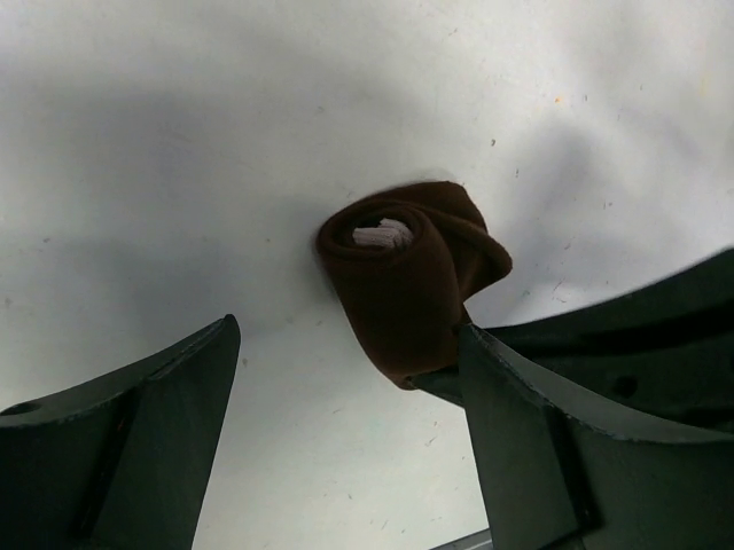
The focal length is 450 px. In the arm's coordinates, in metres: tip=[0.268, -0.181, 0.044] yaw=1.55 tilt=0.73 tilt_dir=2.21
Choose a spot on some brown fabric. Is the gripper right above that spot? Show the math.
Brown fabric: pixel (401, 297)
Spot straight below the gripper: (297, 288)
Offset right in the picture ≈ 0.026 m
Offset up in the picture ≈ 0.003 m
Picture right, in the arm's axes = (cos(yaw), sin(yaw)) = (cos(1.55), sin(1.55)) = (0.021, 1.000)
Picture up, in the arm's axes = (-sin(yaw), cos(yaw)) = (-1.000, 0.021)
Move = offset right × picture right + offset up × picture up = 0.026 × (0.021, 1.000) + 0.003 × (-1.000, 0.021) = (-0.002, 0.026) m
New position = tip + move = (0.268, -0.181) + (-0.002, 0.026) = (0.266, -0.155) m
Length of the move = √((-0.002)² + 0.026²) = 0.026 m
Lined up (within 0.02 m)? 0.026 ≥ 0.02, so no
